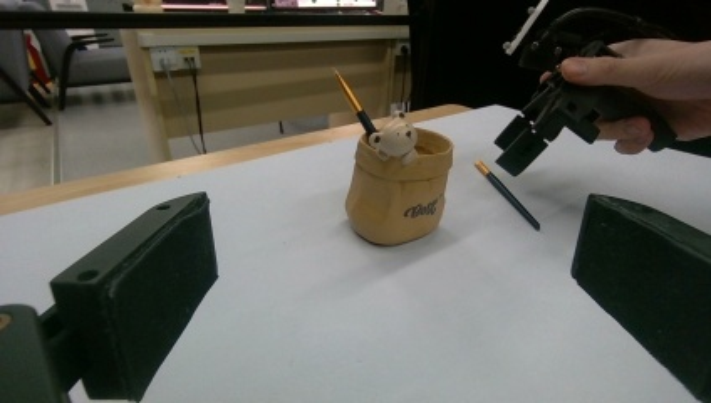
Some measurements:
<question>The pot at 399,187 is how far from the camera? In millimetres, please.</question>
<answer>271 millimetres</answer>
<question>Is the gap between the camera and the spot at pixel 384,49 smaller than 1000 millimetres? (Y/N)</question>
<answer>N</answer>
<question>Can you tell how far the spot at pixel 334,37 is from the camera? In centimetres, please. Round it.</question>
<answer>167 centimetres</answer>
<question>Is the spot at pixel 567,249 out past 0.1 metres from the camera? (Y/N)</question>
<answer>Y</answer>
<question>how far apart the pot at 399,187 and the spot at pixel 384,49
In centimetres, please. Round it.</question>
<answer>179 centimetres</answer>
